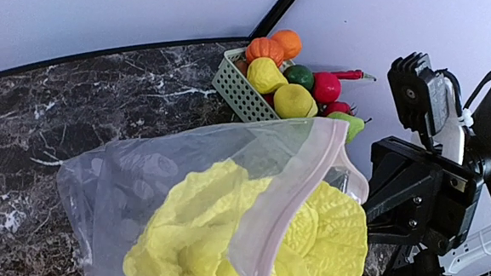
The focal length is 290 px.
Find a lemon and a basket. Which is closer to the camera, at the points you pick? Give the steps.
Lemon: pixel (294, 102), depth ≈ 52.0 cm
Basket: pixel (230, 83), depth ≈ 57.6 cm
Comparison: 52.0 < 57.6
Closer: lemon
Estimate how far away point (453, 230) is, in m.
0.18
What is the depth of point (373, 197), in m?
0.19
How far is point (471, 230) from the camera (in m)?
0.66
